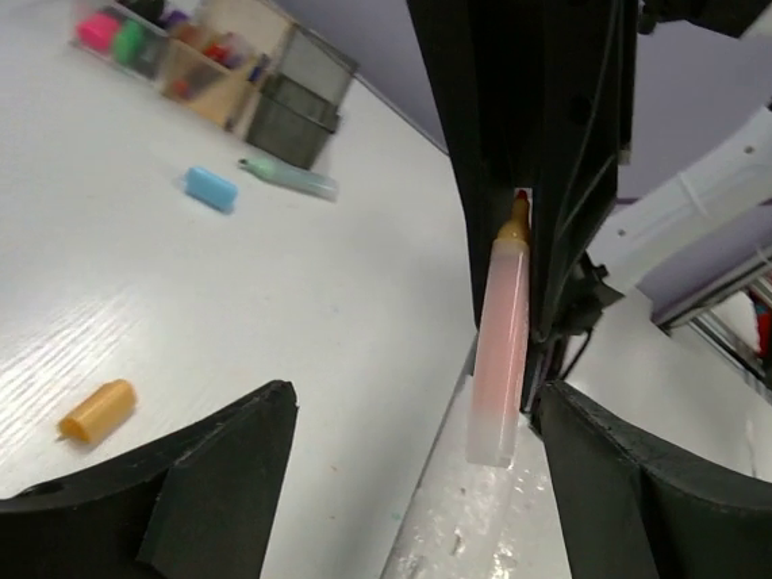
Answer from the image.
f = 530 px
Measured from the fingertips, the orange eraser @ (98, 410) is 26.7 cm away.
Depth-wise, along the approach, the blue eraser @ (210, 188) lies in front of the fingers by 31.2 cm.
Measured against the claw, the blue eraser @ (210, 188) lies left.
